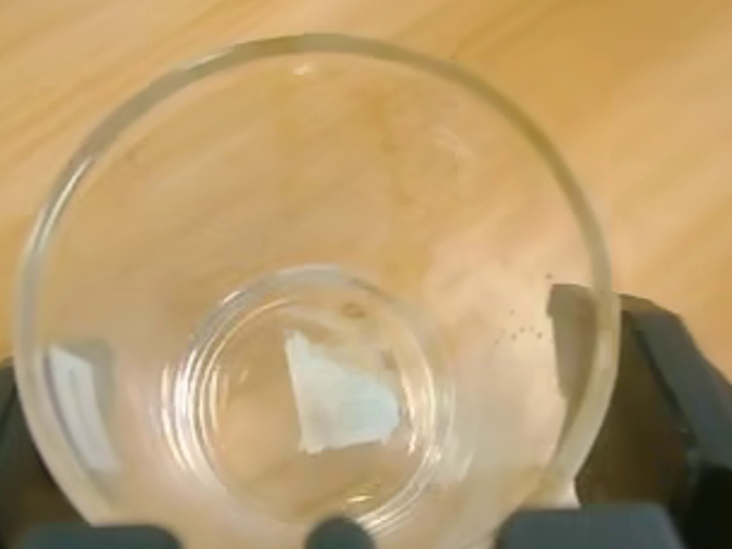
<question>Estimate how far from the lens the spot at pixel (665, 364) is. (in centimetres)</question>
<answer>9.0 centimetres</answer>
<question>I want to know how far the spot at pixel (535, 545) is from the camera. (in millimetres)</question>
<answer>51 millimetres</answer>
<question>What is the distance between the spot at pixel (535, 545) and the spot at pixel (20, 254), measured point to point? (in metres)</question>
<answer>0.180 metres</answer>
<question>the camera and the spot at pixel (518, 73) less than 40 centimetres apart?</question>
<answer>yes</answer>
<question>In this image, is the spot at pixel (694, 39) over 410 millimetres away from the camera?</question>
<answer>no</answer>
